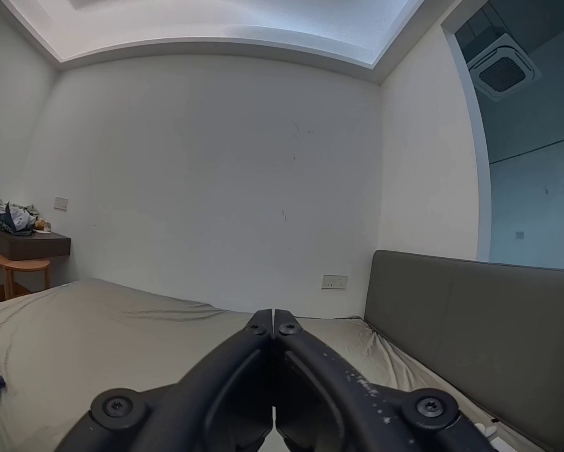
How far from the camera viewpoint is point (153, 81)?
1.339 meters

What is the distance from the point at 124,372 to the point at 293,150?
1492mm

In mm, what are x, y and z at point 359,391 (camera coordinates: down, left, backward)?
(48, -22, -52)

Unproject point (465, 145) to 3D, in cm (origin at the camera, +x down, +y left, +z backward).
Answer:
(-35.3, -83.7, -76.3)

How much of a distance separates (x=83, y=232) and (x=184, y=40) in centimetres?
165.5

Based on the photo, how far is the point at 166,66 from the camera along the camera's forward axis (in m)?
1.353

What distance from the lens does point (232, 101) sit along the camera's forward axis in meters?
1.415

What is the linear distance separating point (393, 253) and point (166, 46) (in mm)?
2231

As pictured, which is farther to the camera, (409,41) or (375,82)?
(375,82)

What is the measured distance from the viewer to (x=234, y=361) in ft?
0.222

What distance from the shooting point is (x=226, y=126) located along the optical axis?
1407mm

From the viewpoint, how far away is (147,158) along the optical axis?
133.2 centimetres

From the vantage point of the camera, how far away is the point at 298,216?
1.450 m

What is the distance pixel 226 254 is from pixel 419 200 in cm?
118.8

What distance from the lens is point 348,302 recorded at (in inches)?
58.19

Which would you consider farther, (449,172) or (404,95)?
(404,95)

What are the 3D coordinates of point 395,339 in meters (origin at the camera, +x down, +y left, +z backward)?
(0.616, -0.610, -1.031)

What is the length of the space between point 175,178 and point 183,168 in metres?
0.081

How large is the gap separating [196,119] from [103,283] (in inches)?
52.01

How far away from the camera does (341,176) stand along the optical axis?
149.4 centimetres

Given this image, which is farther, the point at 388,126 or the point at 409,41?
the point at 388,126

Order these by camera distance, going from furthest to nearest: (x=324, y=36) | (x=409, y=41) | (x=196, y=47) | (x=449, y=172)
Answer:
(x=324, y=36) > (x=196, y=47) > (x=409, y=41) > (x=449, y=172)

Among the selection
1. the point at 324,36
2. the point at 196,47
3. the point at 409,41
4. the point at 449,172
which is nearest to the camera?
the point at 449,172
